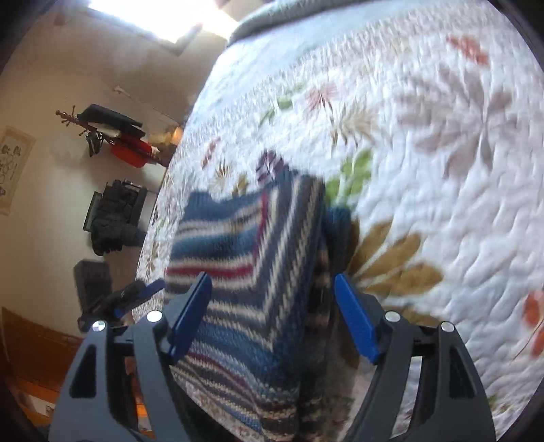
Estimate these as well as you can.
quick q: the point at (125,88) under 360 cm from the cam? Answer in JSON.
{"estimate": true}
